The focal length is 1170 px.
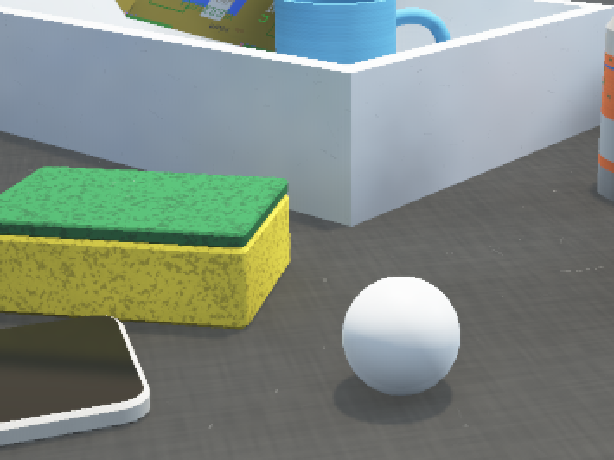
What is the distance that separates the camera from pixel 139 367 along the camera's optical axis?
16.20 inches

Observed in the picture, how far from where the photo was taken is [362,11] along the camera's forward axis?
682 millimetres

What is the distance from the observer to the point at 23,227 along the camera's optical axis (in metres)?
0.459

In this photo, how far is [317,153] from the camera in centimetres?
56.6

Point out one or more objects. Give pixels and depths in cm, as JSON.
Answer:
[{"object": "ball", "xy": [402, 336], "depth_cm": 38.0}, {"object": "sponge", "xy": [130, 246], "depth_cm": 45.3}]

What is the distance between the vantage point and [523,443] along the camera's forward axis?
14.54 inches

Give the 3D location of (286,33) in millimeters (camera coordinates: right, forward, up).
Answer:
(-12, 699, 117)

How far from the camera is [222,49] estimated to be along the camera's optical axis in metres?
0.595

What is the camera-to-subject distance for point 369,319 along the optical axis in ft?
1.263

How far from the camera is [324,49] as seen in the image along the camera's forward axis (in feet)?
2.255

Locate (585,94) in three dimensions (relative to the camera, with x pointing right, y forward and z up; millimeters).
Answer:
(172, 713, 84)
